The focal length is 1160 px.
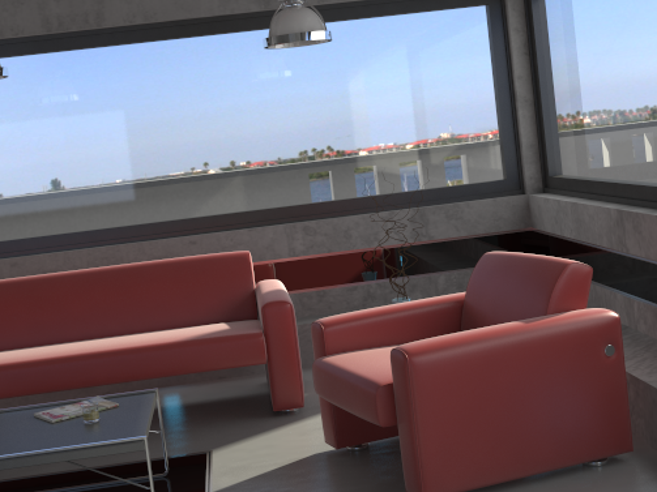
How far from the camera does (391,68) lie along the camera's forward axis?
8.24 meters

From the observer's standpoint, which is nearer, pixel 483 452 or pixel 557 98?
pixel 483 452

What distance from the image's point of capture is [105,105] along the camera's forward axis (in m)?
8.07

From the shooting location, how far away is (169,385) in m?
7.82

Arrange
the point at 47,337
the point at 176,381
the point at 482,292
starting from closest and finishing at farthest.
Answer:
the point at 482,292, the point at 47,337, the point at 176,381

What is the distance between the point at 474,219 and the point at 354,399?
3.46 m

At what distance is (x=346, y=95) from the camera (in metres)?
8.23

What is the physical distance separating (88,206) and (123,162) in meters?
0.40

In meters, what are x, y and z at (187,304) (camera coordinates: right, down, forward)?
(-0.88, 0.37, 7.22)

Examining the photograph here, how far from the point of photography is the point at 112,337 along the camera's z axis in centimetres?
696

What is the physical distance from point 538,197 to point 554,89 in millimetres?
751

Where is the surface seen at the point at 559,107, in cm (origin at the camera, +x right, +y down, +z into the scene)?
(157, -94, 788)

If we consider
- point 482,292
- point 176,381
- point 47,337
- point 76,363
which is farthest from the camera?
point 176,381

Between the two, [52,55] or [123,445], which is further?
[52,55]

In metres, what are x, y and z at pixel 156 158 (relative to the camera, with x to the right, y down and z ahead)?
(-1.21, -0.62, 8.14)

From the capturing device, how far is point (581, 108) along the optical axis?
24.3 feet

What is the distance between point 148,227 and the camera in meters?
8.12

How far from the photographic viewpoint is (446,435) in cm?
472

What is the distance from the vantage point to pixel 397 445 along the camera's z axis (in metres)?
5.73

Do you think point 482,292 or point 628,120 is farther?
point 628,120

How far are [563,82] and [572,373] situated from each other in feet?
10.8

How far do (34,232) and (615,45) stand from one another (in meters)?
4.12

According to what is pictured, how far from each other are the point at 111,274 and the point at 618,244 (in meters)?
3.09
